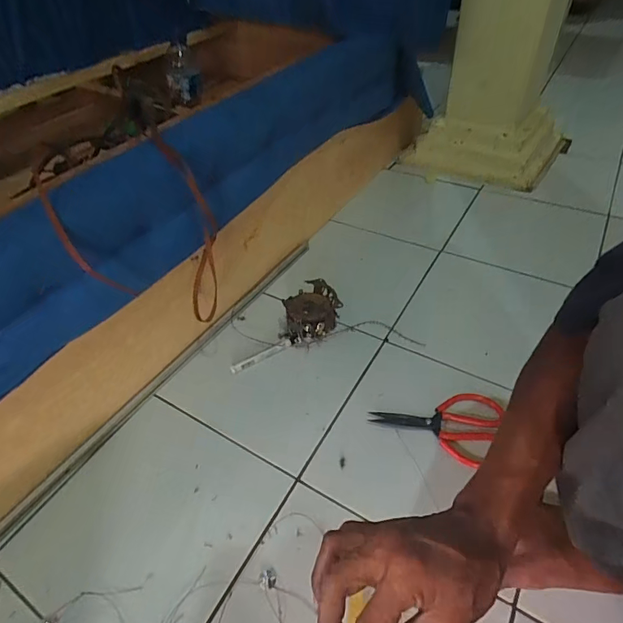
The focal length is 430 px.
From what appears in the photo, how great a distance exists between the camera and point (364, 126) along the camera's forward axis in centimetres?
95.1

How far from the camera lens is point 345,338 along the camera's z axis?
0.785 m

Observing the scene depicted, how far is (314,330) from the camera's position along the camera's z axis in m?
0.755

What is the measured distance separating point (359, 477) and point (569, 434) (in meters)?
0.339

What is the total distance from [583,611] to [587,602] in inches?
0.43

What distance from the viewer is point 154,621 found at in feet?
1.662

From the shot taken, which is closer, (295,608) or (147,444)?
(295,608)

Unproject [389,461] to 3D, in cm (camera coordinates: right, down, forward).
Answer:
(11.3, 21.7, 61.6)

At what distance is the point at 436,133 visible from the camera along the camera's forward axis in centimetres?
110.0

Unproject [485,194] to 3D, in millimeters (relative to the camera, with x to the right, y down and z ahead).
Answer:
(428, -288, 1047)

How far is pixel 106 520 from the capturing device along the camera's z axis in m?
0.585

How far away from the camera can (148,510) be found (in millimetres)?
593

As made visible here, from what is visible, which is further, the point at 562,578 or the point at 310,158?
the point at 310,158

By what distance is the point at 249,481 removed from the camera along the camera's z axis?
61.6 centimetres

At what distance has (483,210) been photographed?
1004 mm

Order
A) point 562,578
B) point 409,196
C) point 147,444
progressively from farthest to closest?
1. point 409,196
2. point 147,444
3. point 562,578

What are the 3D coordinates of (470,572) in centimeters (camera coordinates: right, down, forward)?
(10.8, 17.7, 28.9)

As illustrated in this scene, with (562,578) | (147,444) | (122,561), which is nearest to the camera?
(562,578)

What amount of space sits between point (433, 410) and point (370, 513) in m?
0.189

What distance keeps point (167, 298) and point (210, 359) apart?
0.144 metres

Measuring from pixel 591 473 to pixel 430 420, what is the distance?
330 mm

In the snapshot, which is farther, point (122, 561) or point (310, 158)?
point (310, 158)

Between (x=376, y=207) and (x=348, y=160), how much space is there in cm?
22.5
